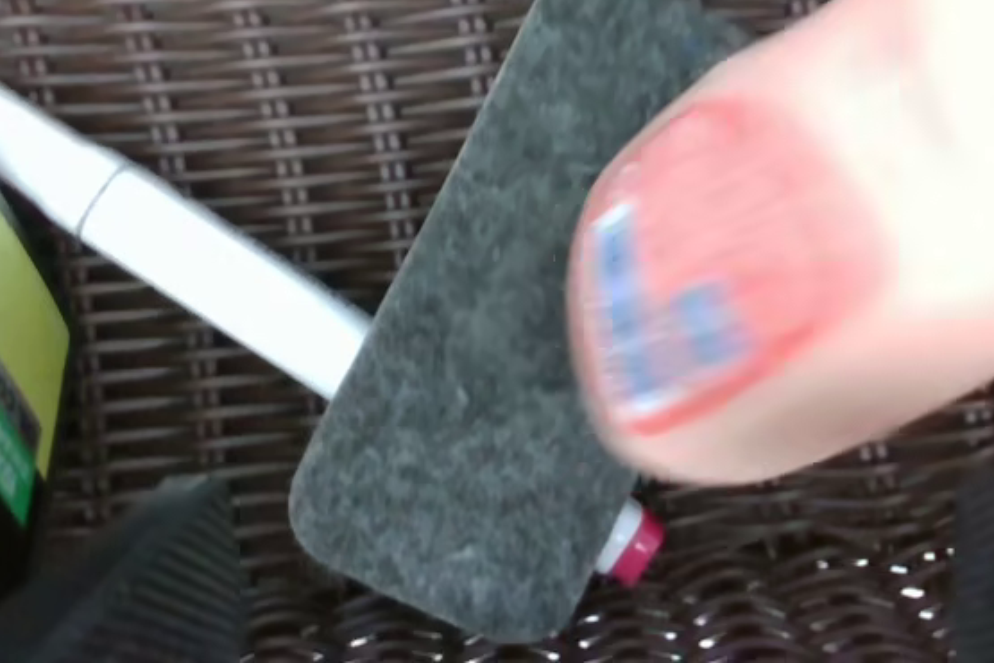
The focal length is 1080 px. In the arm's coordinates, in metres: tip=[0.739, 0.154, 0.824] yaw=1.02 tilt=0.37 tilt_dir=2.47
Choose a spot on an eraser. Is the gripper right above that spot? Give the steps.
Eraser: at (504, 323)
Spot straight below the gripper: (569, 413)
Offset right in the picture ≈ -0.010 m
Offset up in the picture ≈ 0.015 m
Picture right, in the arm's axes = (cos(yaw), sin(yaw)) = (cos(1.02), sin(1.02)) = (0.523, 0.852)
Picture up, in the arm's axes = (-sin(yaw), cos(yaw)) = (-0.852, 0.523)
Move = offset right · picture right + offset up · picture up = -0.010 · (0.523, 0.852) + 0.015 · (-0.852, 0.523) = (-0.018, -0.001) m
New position = tip + move = (0.739, 0.154) + (-0.018, -0.001) = (0.721, 0.153) m
Length of the move = √((-0.018)² + (-0.001)²) = 0.018 m
Lined up (within 0.02 m)? 0.018 < 0.02, so yes
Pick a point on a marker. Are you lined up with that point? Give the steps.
Marker: at (199, 253)
Spot straight below the gripper: (569, 413)
Offset right in the picture ≈ -0.063 m
Offset up in the picture ≈ 0.027 m
Picture right, in the arm's axes = (cos(yaw), sin(yaw)) = (cos(1.02), sin(1.02)) = (0.523, 0.852)
Picture up, in the arm's axes = (-sin(yaw), cos(yaw)) = (-0.852, 0.523)
Move = offset right · picture right + offset up · picture up = -0.063 · (0.523, 0.852) + 0.027 · (-0.852, 0.523) = (-0.056, -0.040) m
New position = tip + move = (0.739, 0.154) + (-0.056, -0.040) = (0.683, 0.114) m
Length of the move = √((-0.056)² + (-0.040)²) = 0.069 m
Lined up (within 0.02 m)? 0.069 ≥ 0.02, so no
